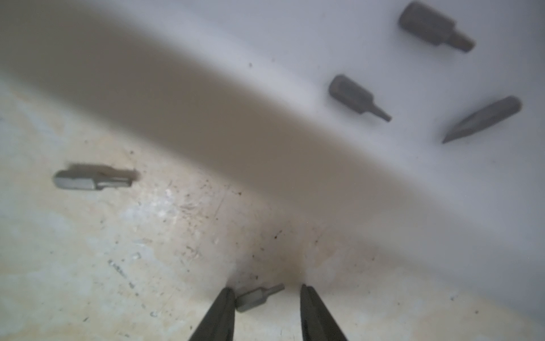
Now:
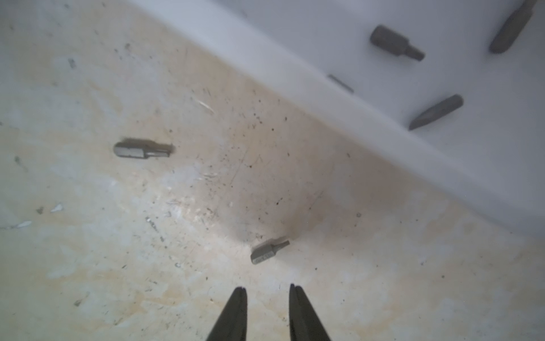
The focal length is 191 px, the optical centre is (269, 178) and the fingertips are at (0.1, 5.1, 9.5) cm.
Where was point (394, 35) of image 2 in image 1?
[435, 16]
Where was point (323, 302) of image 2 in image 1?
out of view
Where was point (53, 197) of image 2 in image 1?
out of view
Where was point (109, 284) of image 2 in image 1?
[69, 339]
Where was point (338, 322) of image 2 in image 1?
out of view
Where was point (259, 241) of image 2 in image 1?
[254, 282]
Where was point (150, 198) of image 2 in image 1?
[111, 237]
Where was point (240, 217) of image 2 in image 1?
[229, 255]
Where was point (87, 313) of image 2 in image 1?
out of view
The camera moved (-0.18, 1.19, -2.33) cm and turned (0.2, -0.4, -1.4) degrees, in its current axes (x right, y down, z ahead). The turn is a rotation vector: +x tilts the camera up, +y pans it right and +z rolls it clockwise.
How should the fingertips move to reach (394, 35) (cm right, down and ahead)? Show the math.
Same point in image 1: (435, 16)
Lens distortion: small
With the camera's turn undone = (435, 16) rotated by (-0.2, 0.4, 1.4) degrees = (441, 20)
Disparity in x = 441 - 394 = 47 px
Pixels from centre = 441 - 269 = 172 px
Depth = (focal length × move right - pixels from centre × move ahead) / disparity = (191 × (-0.18) - 172 × (-2.33)) / 47 = (-34.38 - (-400.76)) / 47 = 366.38 / 47 = 7.8 cm
Right of the camera ≈ 5.1 cm
Down from the camera ≈ -5.4 cm
From the fingertips = (right, down, depth) - fingertips = (5.1, -5.4, 7.8) - (0.1, 5.1, 9.5) = (5.0, -10.5, -1.7) cm
Is that point where the fingertips would close? no
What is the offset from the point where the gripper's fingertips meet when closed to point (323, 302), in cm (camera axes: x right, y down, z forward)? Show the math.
Same point in image 1: out of view, so can't triangulate
Estimated depth ≈ 13.3 cm
Right of the camera ≈ 3.8 cm
Down from the camera ≈ 8.0 cm
From the fingertips = (right, down, depth) - fingertips = (3.8, 8.0, 13.3) - (0.1, 5.1, 9.5) = (3.7, 2.9, 3.8) cm
Is that point where the fingertips would close? no
